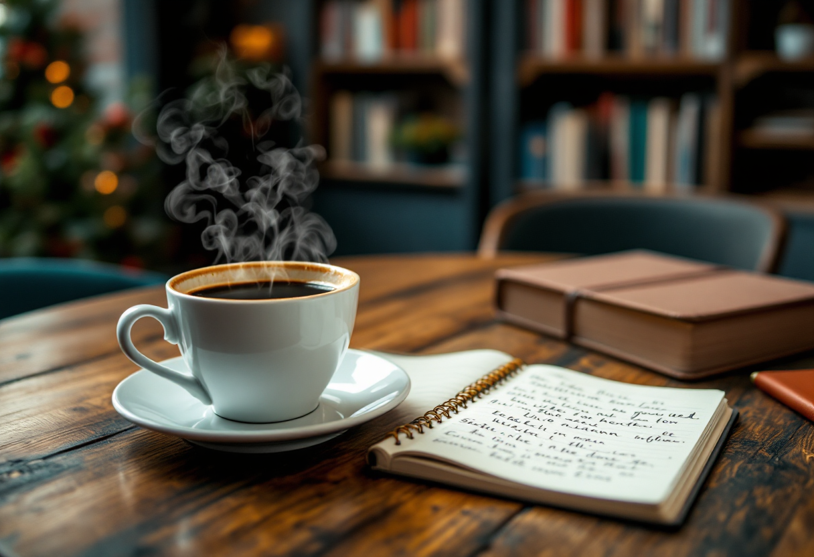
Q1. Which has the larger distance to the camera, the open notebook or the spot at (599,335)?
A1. the spot at (599,335)

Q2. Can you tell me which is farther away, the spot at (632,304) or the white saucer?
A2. the spot at (632,304)

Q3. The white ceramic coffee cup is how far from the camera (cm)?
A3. 55.9 cm

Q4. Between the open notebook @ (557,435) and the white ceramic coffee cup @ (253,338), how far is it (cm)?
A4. 16.2 cm

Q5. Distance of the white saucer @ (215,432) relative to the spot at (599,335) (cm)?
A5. 27.3 cm

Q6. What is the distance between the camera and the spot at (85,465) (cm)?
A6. 55.4 cm

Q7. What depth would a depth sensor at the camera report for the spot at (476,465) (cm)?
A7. 53.6 cm

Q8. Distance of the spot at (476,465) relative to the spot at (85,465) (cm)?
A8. 19.6 cm

